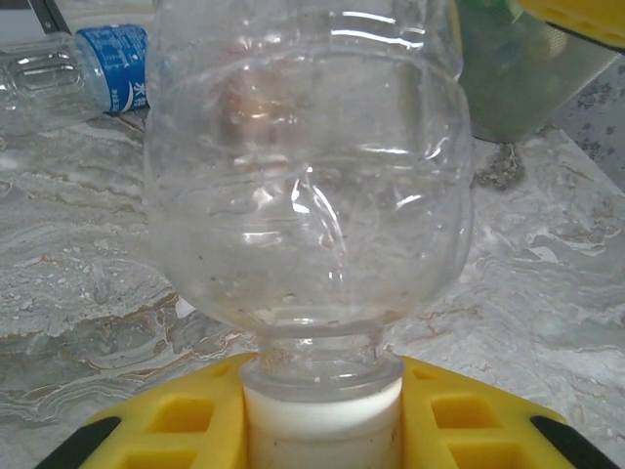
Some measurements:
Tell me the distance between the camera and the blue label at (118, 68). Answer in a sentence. The image puts the blue label at (118, 68) at a depth of 28.8 centimeters.
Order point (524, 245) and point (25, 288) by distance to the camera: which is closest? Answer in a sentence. For point (524, 245) versus point (25, 288), closer to the camera is point (25, 288).
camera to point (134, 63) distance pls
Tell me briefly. The distance from the camera to point (134, 63) is 29.3 centimeters.
